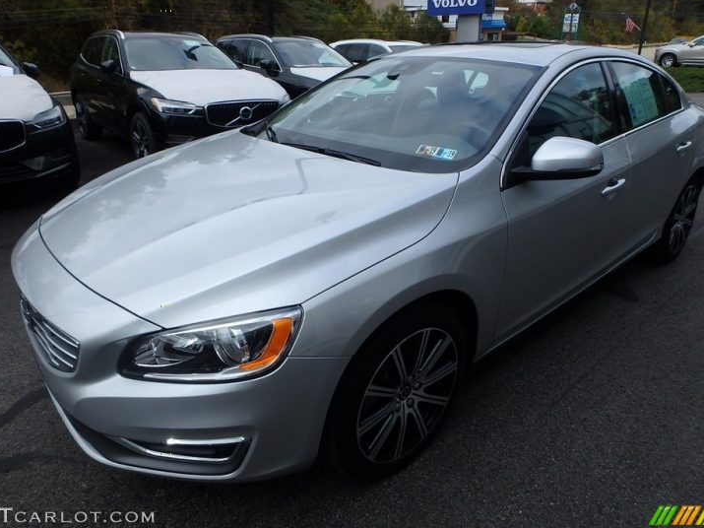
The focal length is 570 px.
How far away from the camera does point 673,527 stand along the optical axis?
2.09 meters

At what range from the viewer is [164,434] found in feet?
5.82

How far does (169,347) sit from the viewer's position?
1.74 m

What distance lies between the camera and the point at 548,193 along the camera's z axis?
2597 mm

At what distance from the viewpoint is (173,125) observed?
6.14 meters

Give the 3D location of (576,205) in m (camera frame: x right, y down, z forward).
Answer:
(1.09, -0.29, 2.77)

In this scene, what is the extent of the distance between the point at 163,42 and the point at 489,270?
6662mm

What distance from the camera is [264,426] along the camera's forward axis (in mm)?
1770

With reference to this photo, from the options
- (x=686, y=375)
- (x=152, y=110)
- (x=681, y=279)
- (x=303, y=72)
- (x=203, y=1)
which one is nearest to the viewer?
(x=686, y=375)

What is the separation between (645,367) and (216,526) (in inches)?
90.2

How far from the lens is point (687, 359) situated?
311cm

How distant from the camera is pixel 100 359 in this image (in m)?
1.76

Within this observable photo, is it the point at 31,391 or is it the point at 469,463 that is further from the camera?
the point at 31,391

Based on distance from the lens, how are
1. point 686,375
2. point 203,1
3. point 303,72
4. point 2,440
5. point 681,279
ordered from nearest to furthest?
point 2,440
point 686,375
point 681,279
point 303,72
point 203,1

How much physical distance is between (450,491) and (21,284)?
5.91 feet

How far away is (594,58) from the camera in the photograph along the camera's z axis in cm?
315

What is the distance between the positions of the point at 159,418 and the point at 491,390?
1689 mm

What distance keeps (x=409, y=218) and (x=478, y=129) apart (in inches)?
28.6

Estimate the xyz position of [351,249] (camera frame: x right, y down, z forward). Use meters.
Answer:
(0.00, -0.05, 1.96)

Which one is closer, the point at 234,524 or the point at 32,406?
the point at 234,524

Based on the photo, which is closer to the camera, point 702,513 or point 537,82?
point 702,513

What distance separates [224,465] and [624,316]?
2741 mm

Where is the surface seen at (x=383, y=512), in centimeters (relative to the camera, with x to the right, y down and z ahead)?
(12, 92, 213)
